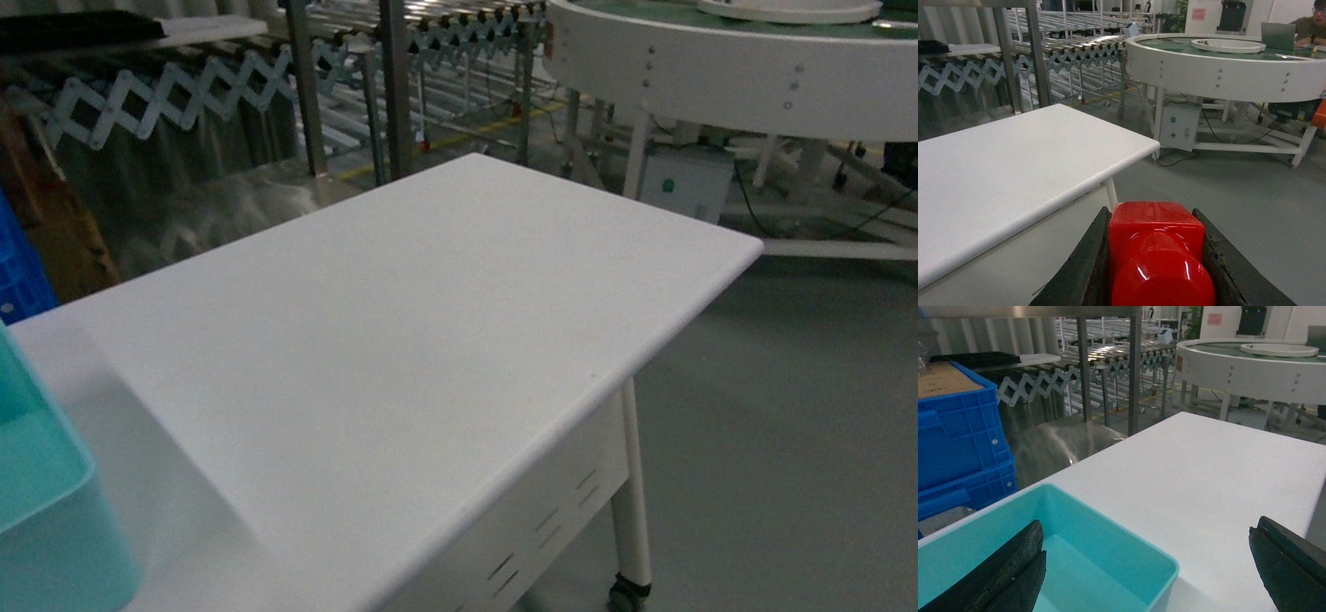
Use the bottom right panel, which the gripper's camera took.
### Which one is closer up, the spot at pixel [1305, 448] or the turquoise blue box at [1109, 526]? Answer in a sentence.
Comparing the spot at pixel [1305, 448] and the turquoise blue box at [1109, 526], the smaller distance from the camera belongs to the turquoise blue box at [1109, 526].

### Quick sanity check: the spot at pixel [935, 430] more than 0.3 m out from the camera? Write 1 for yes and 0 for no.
1

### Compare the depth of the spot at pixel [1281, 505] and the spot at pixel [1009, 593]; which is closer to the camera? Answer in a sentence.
Looking at the spot at pixel [1281, 505] and the spot at pixel [1009, 593], what sits nearer the lens is the spot at pixel [1009, 593].

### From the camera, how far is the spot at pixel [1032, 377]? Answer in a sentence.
The camera sees the spot at pixel [1032, 377] at a depth of 1.490 m.

